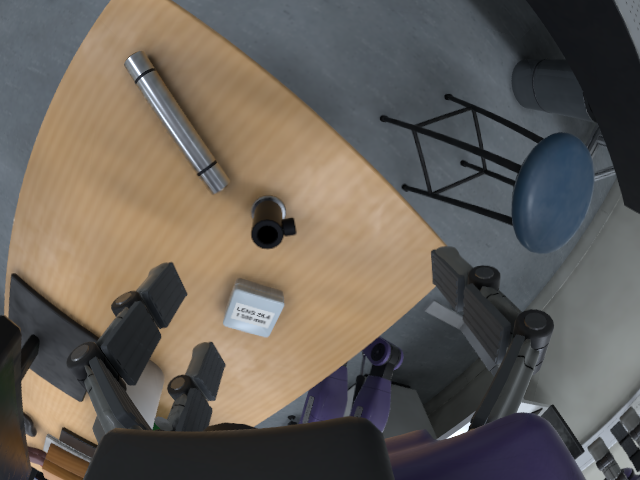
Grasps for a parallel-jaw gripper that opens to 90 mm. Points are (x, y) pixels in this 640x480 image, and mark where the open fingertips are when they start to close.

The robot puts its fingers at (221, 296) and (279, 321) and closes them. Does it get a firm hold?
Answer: Yes

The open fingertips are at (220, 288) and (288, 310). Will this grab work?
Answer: Yes

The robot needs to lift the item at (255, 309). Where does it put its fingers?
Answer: [[219, 295], [285, 314]]

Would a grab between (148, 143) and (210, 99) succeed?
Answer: Yes

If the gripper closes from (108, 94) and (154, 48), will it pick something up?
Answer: No

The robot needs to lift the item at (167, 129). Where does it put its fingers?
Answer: [[159, 135], [197, 106]]

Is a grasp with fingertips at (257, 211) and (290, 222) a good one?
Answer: No

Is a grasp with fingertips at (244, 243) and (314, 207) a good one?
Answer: Yes

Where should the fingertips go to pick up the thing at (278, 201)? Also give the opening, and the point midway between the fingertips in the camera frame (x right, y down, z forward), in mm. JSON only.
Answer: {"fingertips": [[263, 251], [277, 183]], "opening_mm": 63, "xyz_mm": [-42, -17, 247]}

